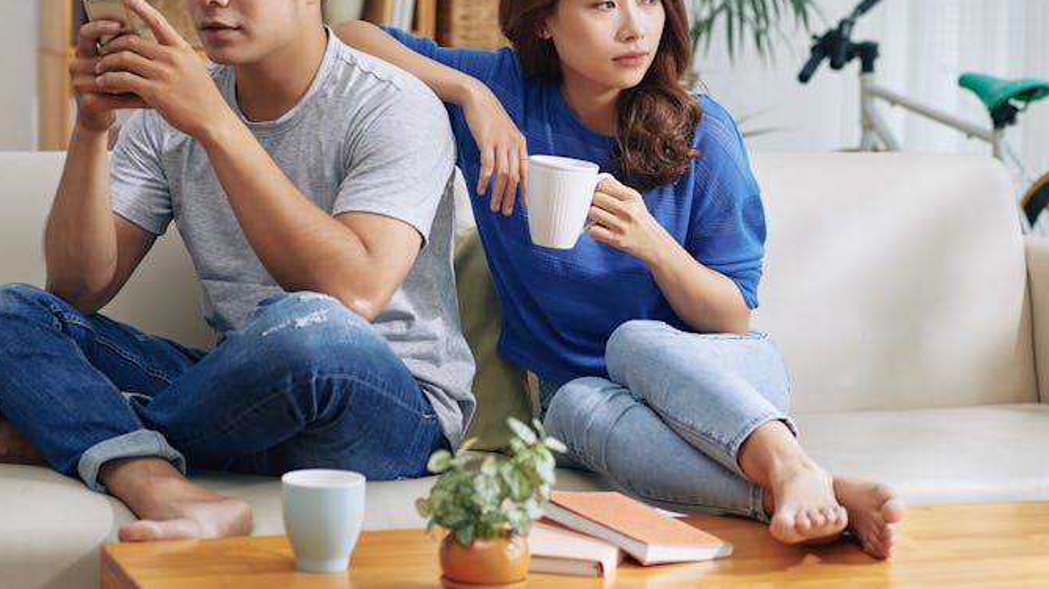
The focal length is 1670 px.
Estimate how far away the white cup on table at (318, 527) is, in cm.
144.2
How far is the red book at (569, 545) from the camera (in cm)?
149.7
